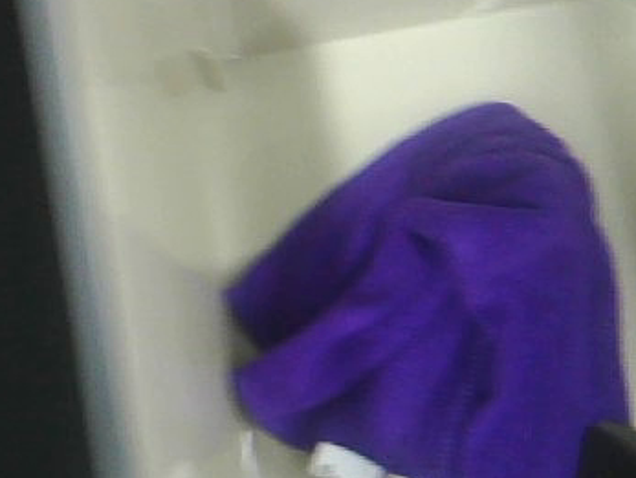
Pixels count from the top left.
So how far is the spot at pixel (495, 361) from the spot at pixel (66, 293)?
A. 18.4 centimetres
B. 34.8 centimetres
A
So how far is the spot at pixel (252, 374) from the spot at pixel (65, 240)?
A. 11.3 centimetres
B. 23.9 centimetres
A
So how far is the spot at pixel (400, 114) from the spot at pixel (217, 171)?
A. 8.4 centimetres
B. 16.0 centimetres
A
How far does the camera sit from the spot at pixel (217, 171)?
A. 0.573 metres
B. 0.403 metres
B
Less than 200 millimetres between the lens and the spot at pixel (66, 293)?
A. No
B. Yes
A
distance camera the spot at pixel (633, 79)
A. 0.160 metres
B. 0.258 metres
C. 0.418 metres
C
